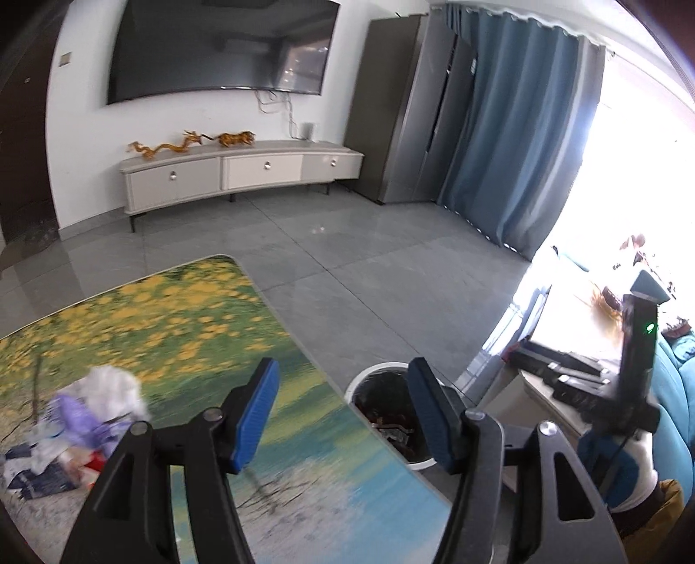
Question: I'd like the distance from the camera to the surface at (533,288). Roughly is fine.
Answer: 166 centimeters

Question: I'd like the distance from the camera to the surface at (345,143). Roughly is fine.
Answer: 218 centimeters

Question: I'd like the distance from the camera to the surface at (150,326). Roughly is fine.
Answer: 29 centimeters

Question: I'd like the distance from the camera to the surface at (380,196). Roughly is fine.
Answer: 210 centimeters

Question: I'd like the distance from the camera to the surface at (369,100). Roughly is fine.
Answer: 181 centimeters

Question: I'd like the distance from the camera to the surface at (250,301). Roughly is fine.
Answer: 36 centimeters

